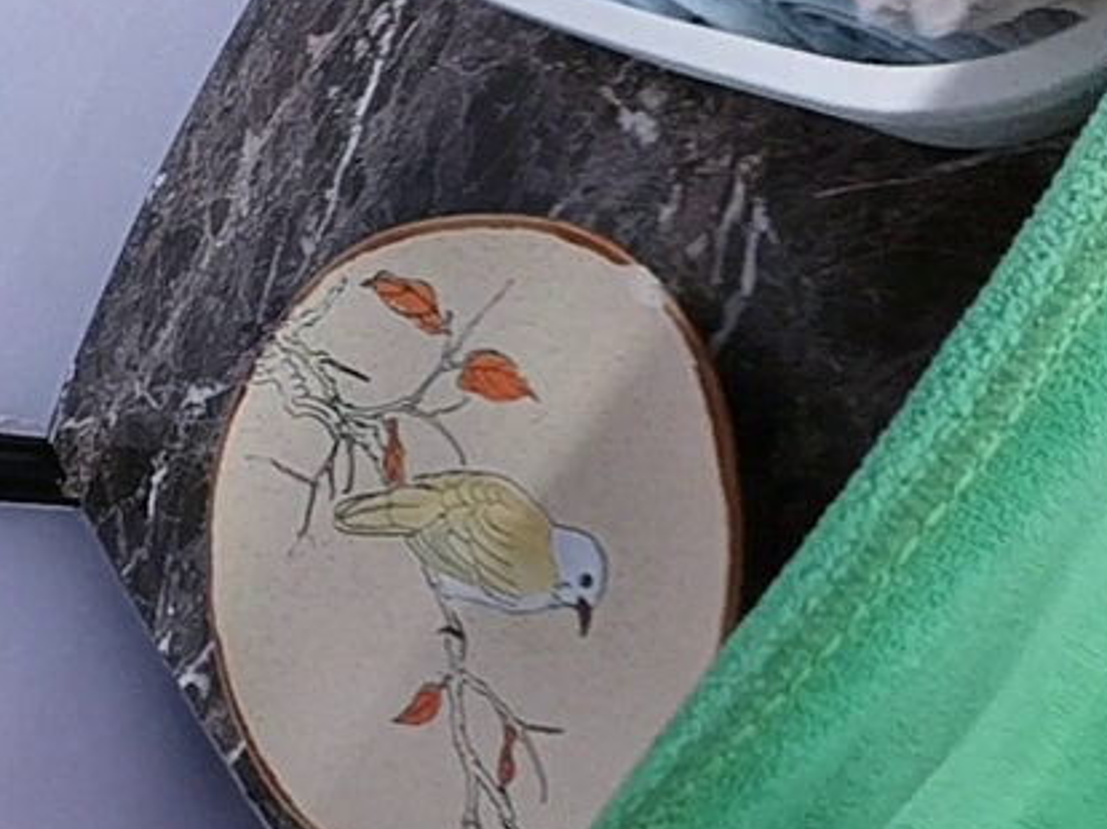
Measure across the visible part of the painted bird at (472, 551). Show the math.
True span ~ 4.1 cm
Edges: (442, 598), (517, 484)
Span in pixels = sqrt((517 - 442)**2 + (598 - 484)**2) = 136 px
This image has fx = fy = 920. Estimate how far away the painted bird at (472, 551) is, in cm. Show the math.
Depth = focal length * true span / span in pixels = 920 * 4.1 / 136 = 27.7 cm
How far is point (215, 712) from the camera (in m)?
0.347
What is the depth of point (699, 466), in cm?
20.9
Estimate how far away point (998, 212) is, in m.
0.193
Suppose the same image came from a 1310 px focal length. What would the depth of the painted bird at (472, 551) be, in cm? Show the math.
Depth = focal length * true span / span in pixels = 1310 * 4.1 / 136 = 39.5 cm
